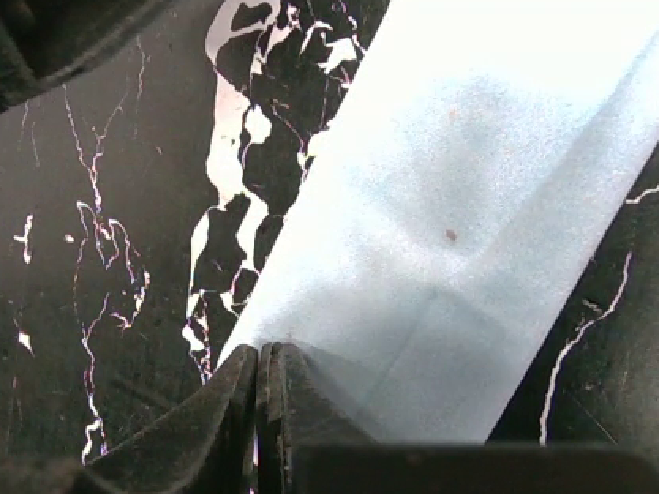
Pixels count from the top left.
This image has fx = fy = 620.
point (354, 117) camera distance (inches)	5.3
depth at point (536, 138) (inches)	4.7
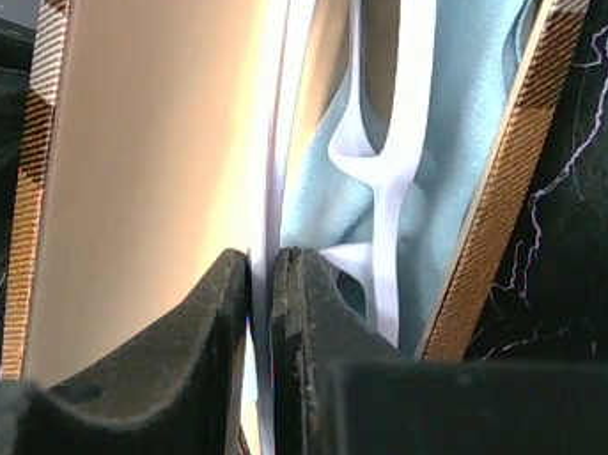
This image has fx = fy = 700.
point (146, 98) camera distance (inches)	5.3
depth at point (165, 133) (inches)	5.5
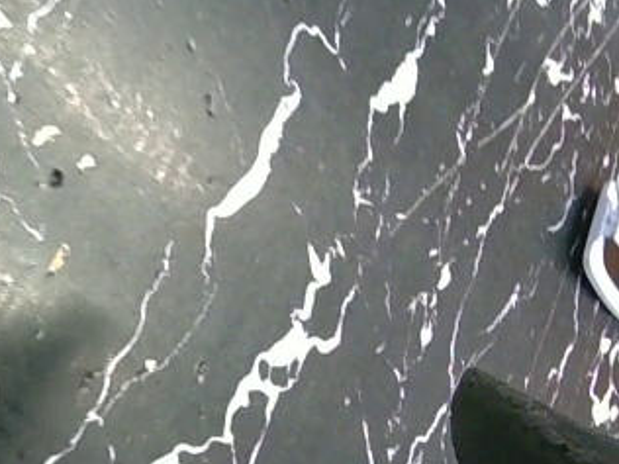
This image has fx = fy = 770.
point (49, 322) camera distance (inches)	6.8
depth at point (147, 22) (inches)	7.6
